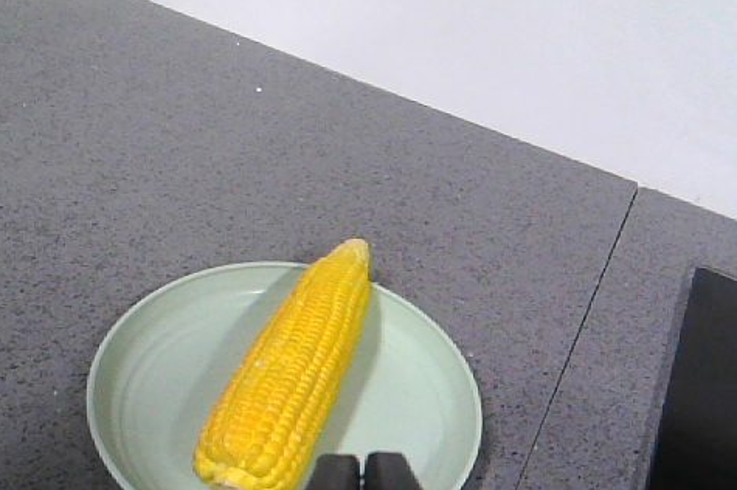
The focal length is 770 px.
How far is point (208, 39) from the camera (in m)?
0.725
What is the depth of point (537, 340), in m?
0.485
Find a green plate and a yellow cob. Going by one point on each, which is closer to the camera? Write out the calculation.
Green plate: pixel (169, 354), depth ~ 40.8 cm
Yellow cob: pixel (266, 420), depth ~ 34.0 cm
Comparison: 34.0 < 40.8
Closer: yellow cob
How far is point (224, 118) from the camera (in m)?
0.621
